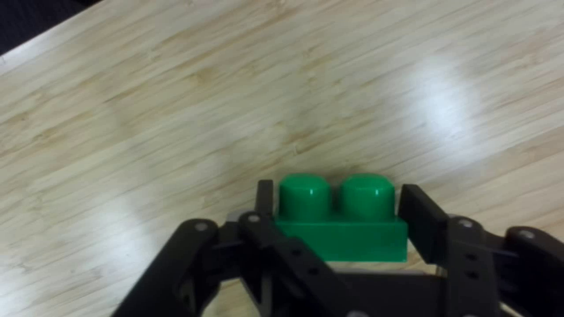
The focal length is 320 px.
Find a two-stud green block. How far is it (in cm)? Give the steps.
Pixel: (355, 231)
Opposite edges: (341, 183), (341, 260)
Size in pixels = 260 - 183 = 77 px
Physical size: about 3.7 cm
Distance from the camera = focal length * physical size / size in pixels = 320 * 3.7 / 77 = 15.4 cm
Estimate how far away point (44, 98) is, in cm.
17.8
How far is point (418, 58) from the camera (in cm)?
17.4
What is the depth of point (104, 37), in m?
0.170
